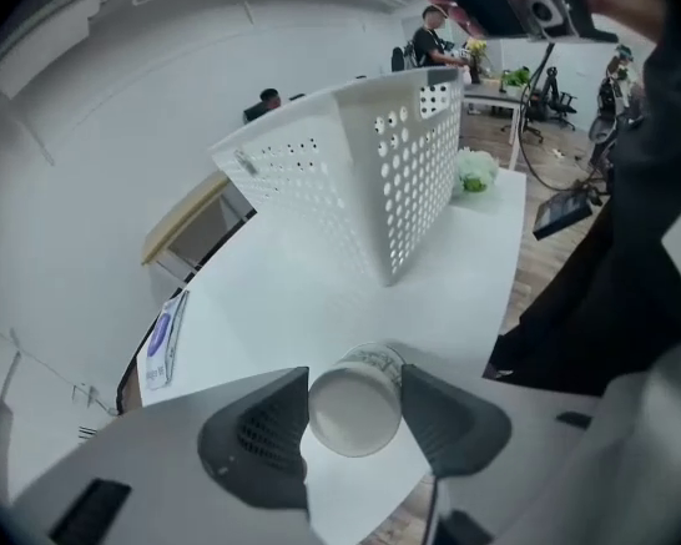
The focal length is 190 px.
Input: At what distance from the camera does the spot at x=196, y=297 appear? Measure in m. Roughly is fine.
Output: In camera coordinates, the spot at x=196, y=297 has a depth of 0.38 m.
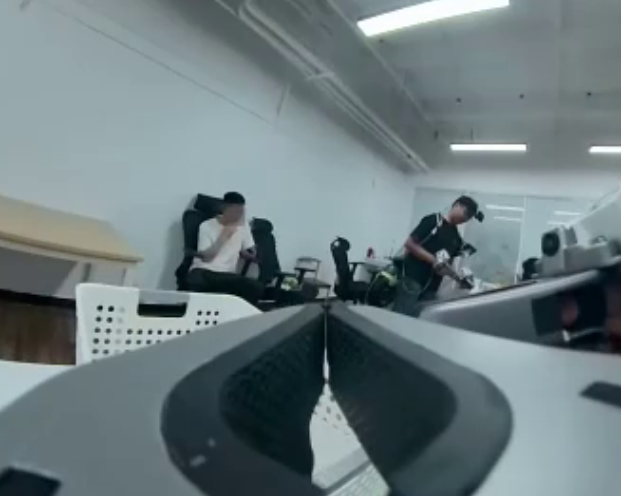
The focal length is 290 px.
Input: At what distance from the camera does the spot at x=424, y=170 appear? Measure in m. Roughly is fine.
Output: In camera coordinates, the spot at x=424, y=170 has a depth of 5.38 m.
